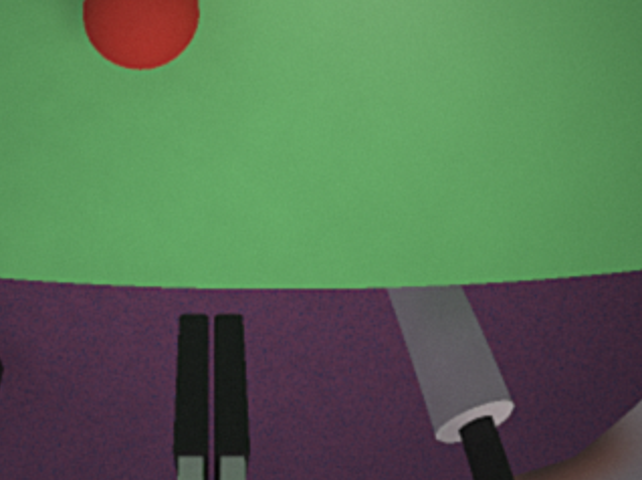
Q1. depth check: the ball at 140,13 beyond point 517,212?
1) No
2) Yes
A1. 1) No

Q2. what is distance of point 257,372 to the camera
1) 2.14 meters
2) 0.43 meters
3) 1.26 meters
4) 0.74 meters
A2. 1) 2.14 meters

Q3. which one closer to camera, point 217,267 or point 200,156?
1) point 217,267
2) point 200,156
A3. 2) point 200,156

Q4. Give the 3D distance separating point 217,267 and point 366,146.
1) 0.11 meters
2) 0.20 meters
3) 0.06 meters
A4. 1) 0.11 meters

